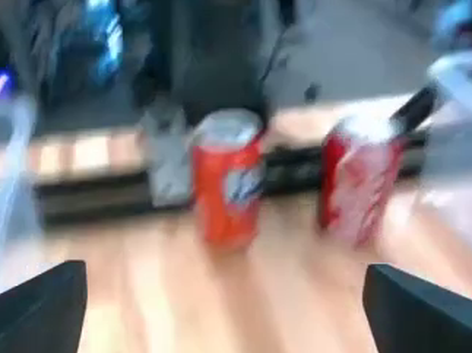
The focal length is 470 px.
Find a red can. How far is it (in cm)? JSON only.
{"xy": [361, 152], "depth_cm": 40.1}
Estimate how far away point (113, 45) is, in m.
2.806
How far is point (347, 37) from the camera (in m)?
2.986
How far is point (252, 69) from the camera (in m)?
0.434
